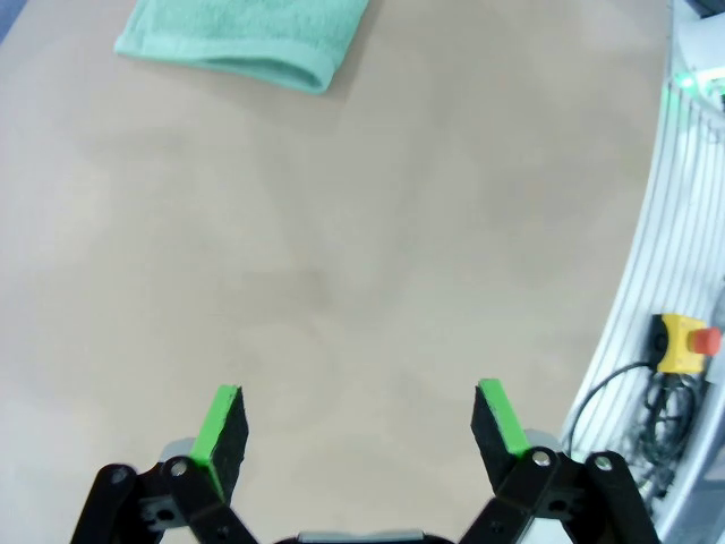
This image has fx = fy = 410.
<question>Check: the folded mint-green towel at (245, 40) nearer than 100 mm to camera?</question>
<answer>no</answer>
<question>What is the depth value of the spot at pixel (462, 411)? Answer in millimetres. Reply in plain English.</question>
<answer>The camera is separated from the spot at pixel (462, 411) by 295 mm.</answer>
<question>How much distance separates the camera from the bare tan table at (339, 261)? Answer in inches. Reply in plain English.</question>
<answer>The bare tan table at (339, 261) appears at a camera distance of 10.8 in.</answer>
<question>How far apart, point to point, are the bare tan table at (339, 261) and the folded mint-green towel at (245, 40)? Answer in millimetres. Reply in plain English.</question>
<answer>The Euclidean distance from the bare tan table at (339, 261) to the folded mint-green towel at (245, 40) measures 175 mm.</answer>
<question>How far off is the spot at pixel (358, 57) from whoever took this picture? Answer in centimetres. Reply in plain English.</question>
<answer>In camera coordinates, the spot at pixel (358, 57) has a depth of 26.7 cm.</answer>
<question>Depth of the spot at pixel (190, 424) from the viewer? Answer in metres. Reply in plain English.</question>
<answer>The estimated depth of the spot at pixel (190, 424) from the camera is 0.265 m.</answer>
